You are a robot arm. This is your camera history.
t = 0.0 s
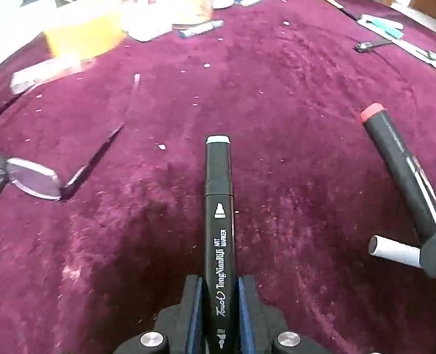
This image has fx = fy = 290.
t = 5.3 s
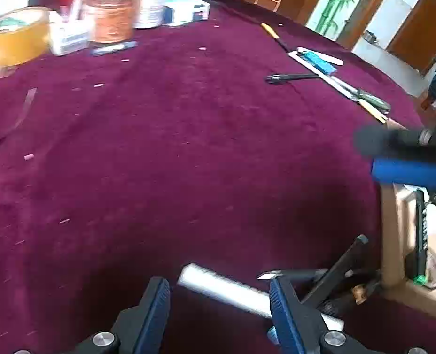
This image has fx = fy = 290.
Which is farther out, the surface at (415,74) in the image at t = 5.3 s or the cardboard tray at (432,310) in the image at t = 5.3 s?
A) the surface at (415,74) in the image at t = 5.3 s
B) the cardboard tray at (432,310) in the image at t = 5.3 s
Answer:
A
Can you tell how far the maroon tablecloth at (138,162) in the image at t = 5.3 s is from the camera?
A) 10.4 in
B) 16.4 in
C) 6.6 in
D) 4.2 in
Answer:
A
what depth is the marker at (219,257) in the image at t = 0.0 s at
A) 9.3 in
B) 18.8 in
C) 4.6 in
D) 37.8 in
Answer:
C
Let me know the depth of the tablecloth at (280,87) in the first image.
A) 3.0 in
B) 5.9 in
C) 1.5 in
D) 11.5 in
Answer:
D
